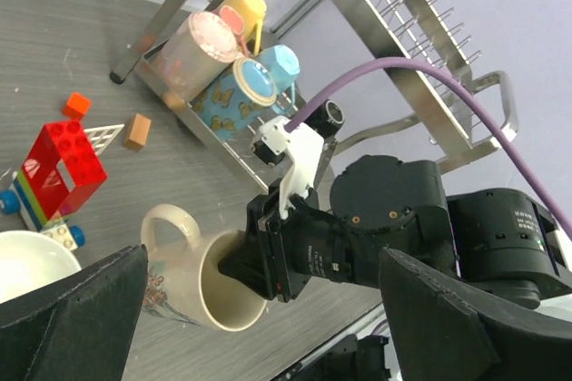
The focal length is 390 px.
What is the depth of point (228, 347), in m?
0.578
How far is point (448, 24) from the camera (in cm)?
76.7
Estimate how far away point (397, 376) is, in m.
0.599
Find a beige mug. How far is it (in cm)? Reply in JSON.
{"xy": [195, 297], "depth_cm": 33.0}
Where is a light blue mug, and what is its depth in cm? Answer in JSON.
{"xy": [241, 93], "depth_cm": 56.4}
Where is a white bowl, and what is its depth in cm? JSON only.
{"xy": [15, 261], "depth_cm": 39.3}
